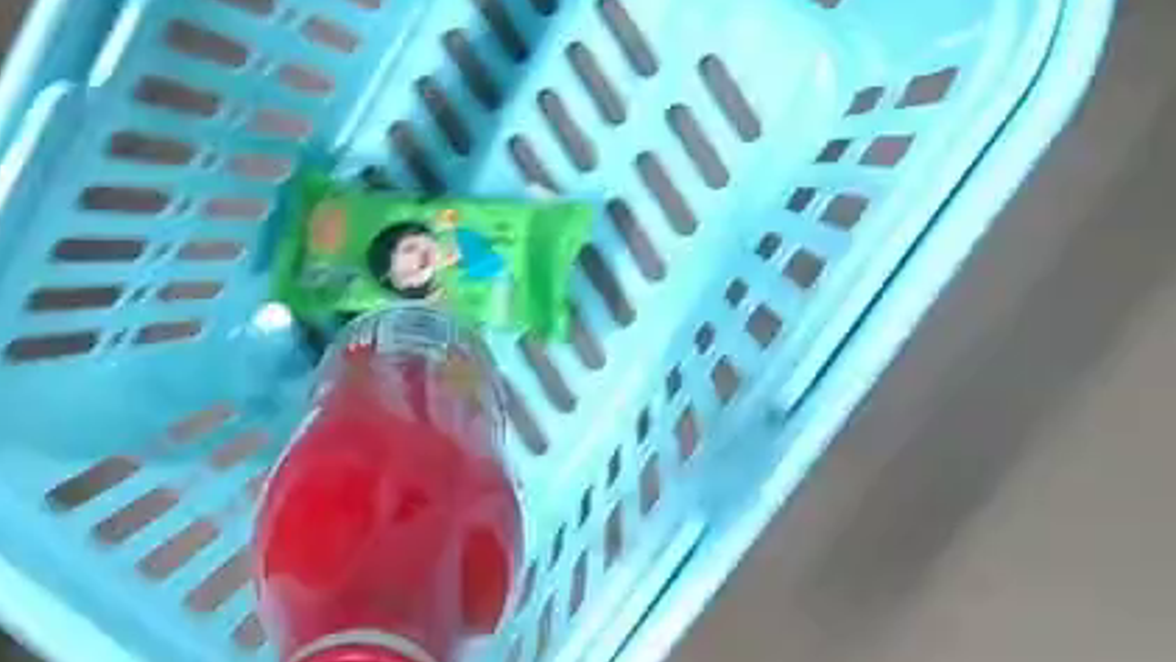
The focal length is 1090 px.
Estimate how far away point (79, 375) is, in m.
0.39
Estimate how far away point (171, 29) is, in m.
0.32
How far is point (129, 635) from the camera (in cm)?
31.9
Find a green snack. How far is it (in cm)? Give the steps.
Position in the image: (358, 247)
Opposite edges: (278, 240), (571, 277)
Apparent size = √((571 - 278)² + (277 - 240)²) = 295 px
Real size ≈ 11.9 cm
Distance = focal length × real size / apparent size = 1090 × 11.9 / 295 = 44.0 cm
